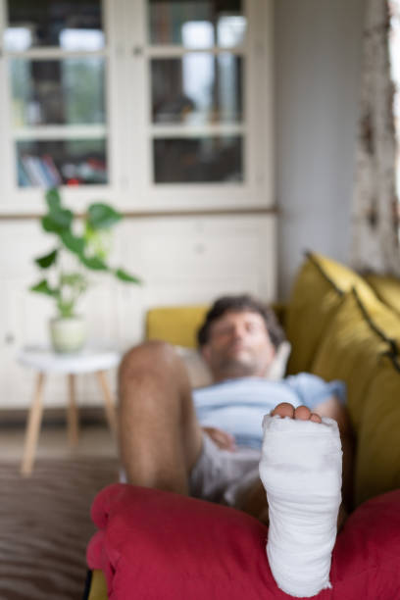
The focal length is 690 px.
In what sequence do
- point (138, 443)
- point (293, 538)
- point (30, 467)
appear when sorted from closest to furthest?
point (293, 538), point (138, 443), point (30, 467)

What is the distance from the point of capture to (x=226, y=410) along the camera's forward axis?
1.65m

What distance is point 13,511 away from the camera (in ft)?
7.32

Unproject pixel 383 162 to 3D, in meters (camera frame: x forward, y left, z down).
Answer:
(2.11, -0.56, -0.42)

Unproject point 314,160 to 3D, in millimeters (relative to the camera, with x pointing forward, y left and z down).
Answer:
(3117, -517, -632)

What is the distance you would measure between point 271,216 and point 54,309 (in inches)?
42.2

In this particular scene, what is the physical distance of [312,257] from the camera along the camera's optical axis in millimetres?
2334

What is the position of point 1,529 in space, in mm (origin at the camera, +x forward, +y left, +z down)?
(2086, 601, 696)

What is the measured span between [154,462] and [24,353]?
64.5 inches

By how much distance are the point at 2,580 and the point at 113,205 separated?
5.90 ft

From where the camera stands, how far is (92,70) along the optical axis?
312cm

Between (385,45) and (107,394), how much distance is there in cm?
166

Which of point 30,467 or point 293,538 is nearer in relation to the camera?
point 293,538

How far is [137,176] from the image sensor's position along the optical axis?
124 inches

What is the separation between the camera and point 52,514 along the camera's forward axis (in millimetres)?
2209

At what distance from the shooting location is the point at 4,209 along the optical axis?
3125 millimetres

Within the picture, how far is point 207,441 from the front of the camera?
4.74 feet

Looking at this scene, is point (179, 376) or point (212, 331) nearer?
point (179, 376)

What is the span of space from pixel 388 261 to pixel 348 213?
2.18 feet

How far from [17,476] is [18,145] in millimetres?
1496

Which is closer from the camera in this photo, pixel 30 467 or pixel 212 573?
pixel 212 573

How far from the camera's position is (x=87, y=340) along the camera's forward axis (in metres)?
3.08

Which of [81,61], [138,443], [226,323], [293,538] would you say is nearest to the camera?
[293,538]
